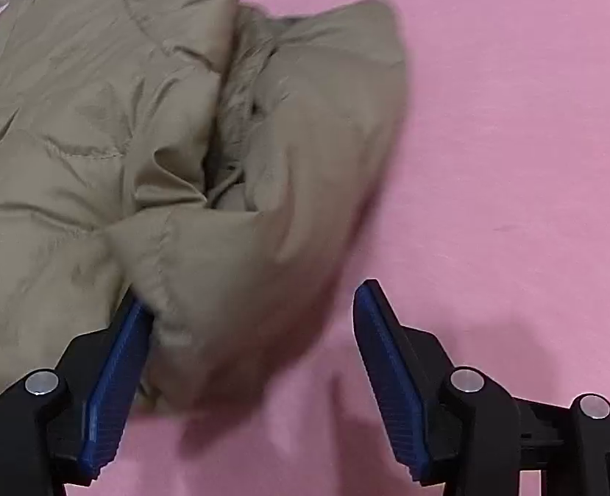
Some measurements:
Question: Which of the point at 45,68 and the point at 90,228 is the camera farther from?
Answer: The point at 45,68.

Question: Which of the point at 368,479 and the point at 40,66 is the camera farther from?
Answer: The point at 40,66.

Question: What's the straight distance from the point at 368,479 over to the point at 30,135?
Answer: 18.5 centimeters.

Question: Need depth of the point at 352,480 from the camera.
Answer: 14.9 centimeters.

Question: how far is it the point at 90,228 to the point at 40,66
Answer: 10.2 centimeters.

Question: What's the camera's distance to the point at 110,275?
Answer: 14.0 centimeters.

Question: What is the direct line distance between the point at 110,275 and the point at 352,480?
Answer: 11.0 centimeters.

